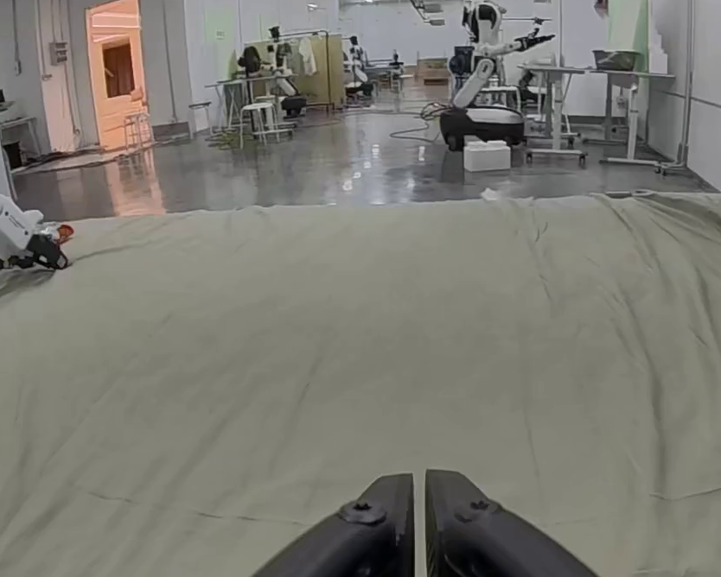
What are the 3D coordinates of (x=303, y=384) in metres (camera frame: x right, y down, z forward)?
(-0.057, 0.093, 0.470)

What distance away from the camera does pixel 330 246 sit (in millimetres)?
806

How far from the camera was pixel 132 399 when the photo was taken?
463 mm

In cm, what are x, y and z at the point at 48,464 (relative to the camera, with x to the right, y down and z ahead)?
(-28.7, 15.9, 37.7)

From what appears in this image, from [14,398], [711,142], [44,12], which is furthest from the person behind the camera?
[44,12]

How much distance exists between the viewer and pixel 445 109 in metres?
3.931

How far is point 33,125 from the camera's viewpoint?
6.094 metres

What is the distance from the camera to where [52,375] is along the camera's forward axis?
0.512 meters

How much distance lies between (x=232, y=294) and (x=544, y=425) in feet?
1.498

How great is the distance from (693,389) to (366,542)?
0.432 meters

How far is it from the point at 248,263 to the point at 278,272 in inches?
2.82

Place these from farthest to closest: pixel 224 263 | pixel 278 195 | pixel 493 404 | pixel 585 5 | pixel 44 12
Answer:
pixel 44 12, pixel 585 5, pixel 278 195, pixel 224 263, pixel 493 404

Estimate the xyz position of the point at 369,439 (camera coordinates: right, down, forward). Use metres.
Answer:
(0.005, 0.123, 0.391)

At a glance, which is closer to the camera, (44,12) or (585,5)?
(585,5)

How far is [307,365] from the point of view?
0.497 metres

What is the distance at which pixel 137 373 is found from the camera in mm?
508

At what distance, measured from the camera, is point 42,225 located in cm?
89.4

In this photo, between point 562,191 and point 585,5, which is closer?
point 562,191

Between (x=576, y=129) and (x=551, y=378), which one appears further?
(x=576, y=129)

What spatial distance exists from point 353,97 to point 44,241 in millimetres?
6354

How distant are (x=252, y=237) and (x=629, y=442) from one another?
2.351 ft

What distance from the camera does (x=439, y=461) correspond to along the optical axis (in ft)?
1.178

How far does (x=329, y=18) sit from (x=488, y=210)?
6781mm
